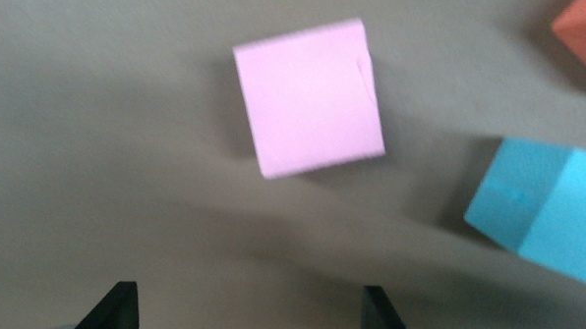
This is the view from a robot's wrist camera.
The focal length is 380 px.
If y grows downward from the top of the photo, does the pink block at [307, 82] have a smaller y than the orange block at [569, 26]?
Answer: No
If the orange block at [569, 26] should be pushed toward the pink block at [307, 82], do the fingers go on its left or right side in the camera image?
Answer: Right
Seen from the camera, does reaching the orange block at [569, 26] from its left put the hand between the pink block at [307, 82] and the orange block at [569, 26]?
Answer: Yes
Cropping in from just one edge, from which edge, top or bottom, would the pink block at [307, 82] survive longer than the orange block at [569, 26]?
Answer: Top
